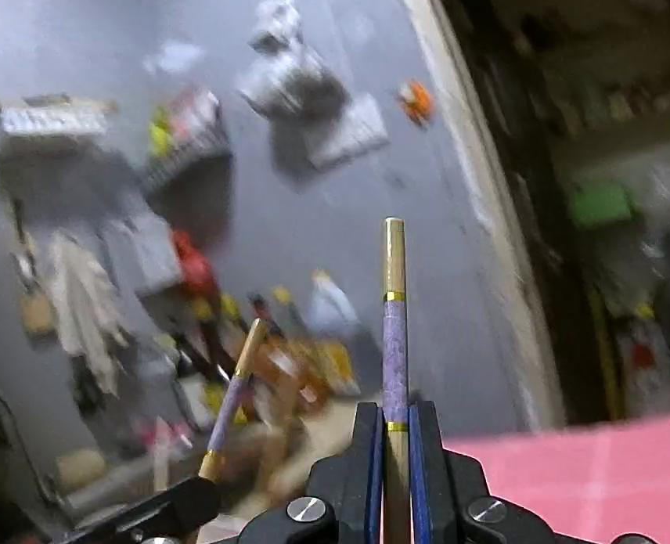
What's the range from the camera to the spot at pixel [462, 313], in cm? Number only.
84.9
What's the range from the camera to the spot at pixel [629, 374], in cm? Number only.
151.5
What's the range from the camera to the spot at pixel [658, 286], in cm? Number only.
143.9
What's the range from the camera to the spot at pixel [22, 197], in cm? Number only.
87.9
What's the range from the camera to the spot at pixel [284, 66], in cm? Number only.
87.4
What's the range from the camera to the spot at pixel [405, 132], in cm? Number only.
85.4
